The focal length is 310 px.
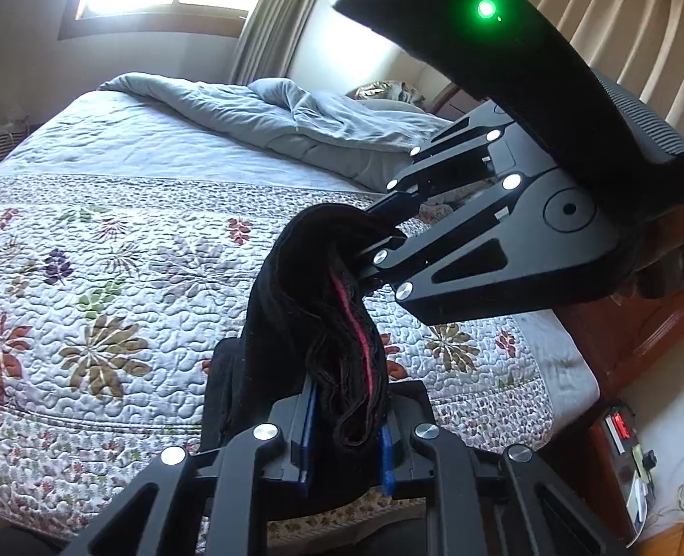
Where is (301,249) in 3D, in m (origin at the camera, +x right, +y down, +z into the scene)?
(-0.018, -0.013, 0.135)

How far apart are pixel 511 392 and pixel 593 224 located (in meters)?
0.630

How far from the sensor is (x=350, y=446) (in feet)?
0.274

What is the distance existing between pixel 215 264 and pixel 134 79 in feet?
4.214

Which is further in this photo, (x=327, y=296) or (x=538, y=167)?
(x=327, y=296)

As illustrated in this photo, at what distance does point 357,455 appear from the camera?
8.4 cm

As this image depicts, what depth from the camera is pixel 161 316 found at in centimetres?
40.5

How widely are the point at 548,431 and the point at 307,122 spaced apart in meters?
1.168

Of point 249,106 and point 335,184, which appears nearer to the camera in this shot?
point 335,184

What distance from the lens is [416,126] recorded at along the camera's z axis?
1054 mm

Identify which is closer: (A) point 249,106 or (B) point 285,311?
(B) point 285,311

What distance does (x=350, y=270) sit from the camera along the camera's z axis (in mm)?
152

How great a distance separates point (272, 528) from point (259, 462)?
0.317 m

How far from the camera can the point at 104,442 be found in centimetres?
24.6

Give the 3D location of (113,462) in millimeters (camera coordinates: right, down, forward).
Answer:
(-271, 211, 234)

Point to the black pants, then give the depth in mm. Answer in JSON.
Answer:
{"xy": [315, 305], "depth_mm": 125}

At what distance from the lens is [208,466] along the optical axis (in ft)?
0.216

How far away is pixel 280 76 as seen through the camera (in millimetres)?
1606
